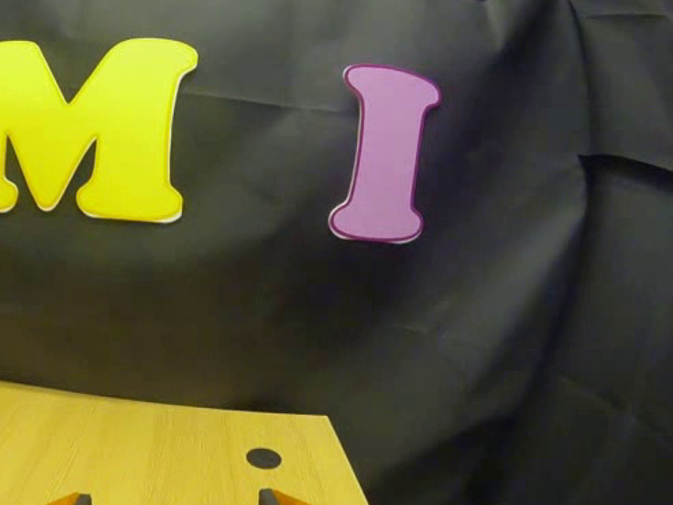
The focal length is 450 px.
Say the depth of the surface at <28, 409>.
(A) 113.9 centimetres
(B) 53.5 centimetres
B
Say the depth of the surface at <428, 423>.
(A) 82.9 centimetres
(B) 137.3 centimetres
A
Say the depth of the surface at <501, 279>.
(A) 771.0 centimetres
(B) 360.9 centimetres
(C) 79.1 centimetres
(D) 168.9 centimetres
C
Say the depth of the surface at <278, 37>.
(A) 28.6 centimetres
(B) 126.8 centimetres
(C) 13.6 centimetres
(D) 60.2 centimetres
D
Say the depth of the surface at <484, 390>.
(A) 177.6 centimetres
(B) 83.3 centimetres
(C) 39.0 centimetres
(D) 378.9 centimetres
B
